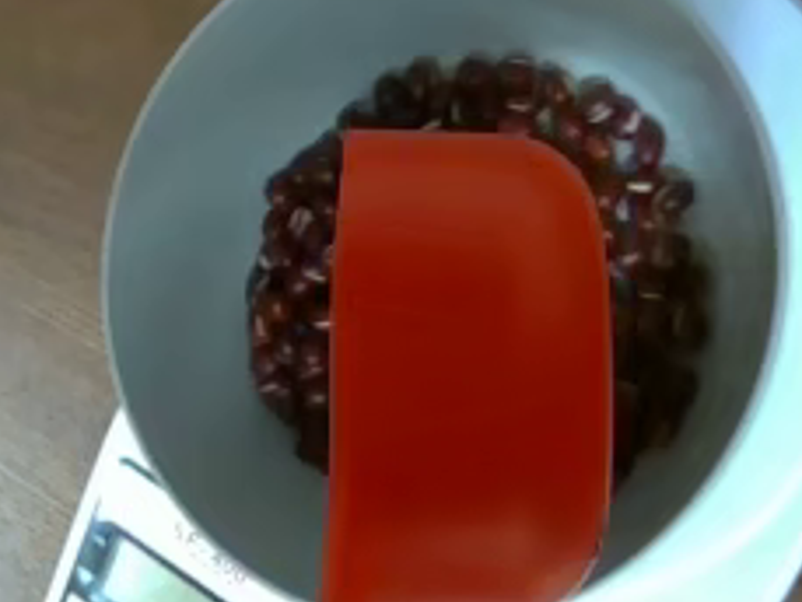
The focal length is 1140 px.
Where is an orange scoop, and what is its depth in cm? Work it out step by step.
Pixel: (471, 470)
Edges: (333, 378), (609, 389)
Size in the image = √((609 − 333)² + (389 − 378)²) = 276 px
Real size ≈ 2.4 cm
Depth = focal length × real size ÷ size in the image = 1140 × 2.4 ÷ 276 = 9.9 cm
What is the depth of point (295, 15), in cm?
21.0
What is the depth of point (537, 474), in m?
0.10
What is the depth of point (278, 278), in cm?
23.0
